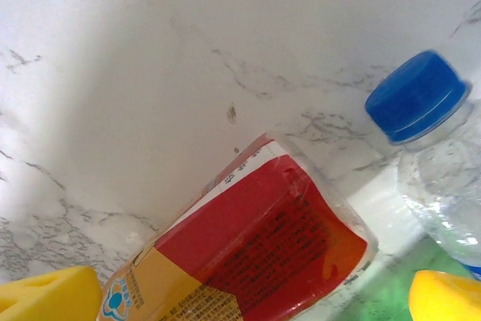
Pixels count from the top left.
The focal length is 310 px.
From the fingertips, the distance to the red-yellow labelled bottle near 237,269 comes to 9 mm.
